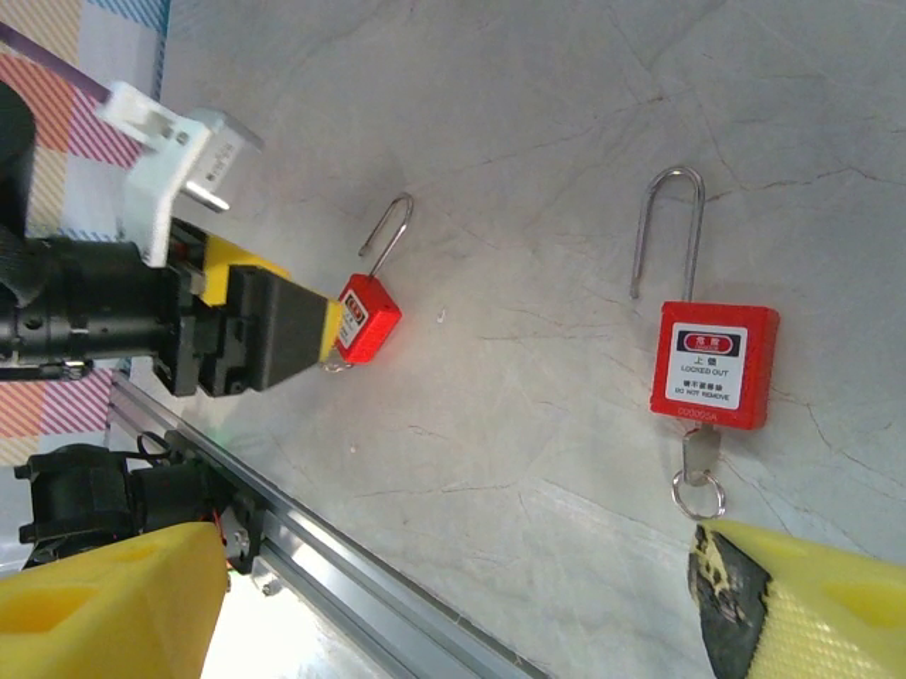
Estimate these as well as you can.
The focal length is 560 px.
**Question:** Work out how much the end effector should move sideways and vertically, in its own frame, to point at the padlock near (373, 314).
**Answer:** Go 4.8 centimeters left and 6.4 centimeters down.

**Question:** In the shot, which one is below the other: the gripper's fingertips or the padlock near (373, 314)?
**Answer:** In the shot, the gripper's fingertips are below the padlock near (373, 314).

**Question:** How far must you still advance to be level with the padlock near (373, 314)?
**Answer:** Estimated 24.6 centimeters.

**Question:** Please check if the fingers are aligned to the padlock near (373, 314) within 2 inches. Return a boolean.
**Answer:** False

